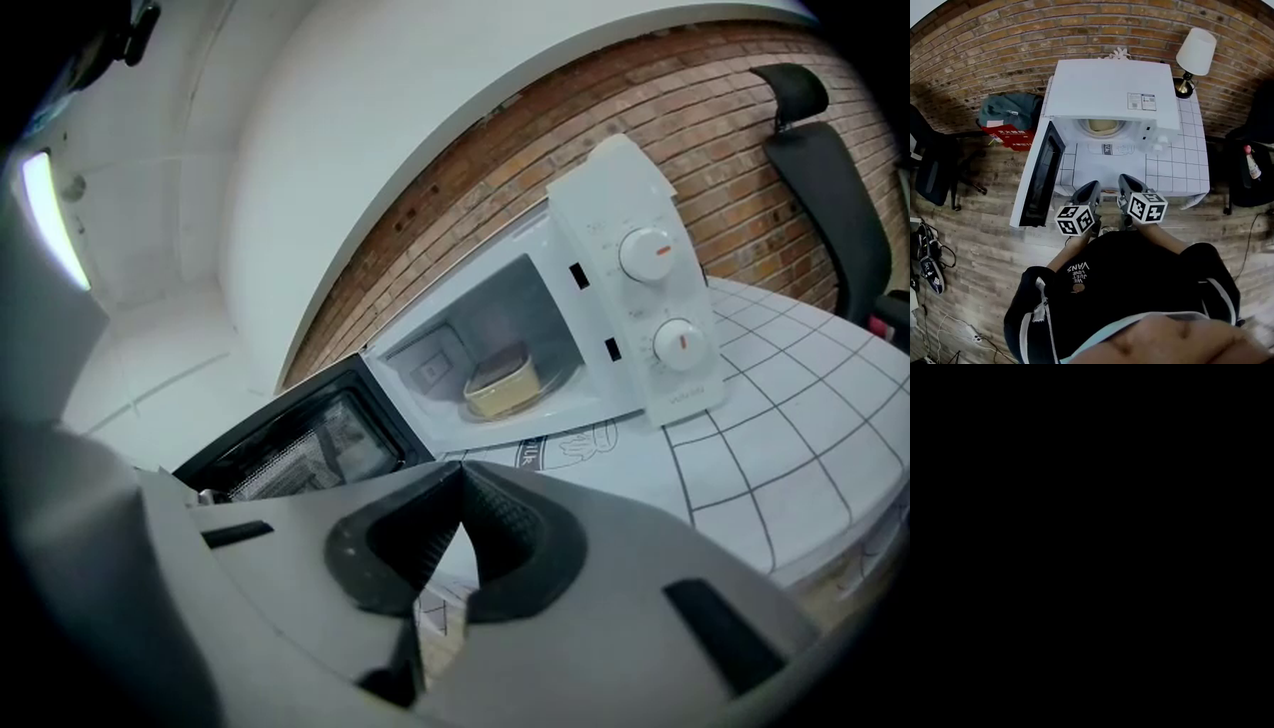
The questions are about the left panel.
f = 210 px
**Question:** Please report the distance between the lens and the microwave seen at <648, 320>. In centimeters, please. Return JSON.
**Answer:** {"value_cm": 13.5}

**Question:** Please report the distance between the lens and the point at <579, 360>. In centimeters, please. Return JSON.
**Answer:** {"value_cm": 30.0}

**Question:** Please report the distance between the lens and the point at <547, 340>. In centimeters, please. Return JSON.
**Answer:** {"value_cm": 46.7}

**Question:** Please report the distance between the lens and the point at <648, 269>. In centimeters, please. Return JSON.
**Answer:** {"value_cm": 11.3}

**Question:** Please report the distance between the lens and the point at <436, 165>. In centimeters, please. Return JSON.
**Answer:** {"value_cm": 55.6}

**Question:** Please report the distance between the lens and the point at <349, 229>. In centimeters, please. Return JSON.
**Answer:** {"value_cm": 63.0}

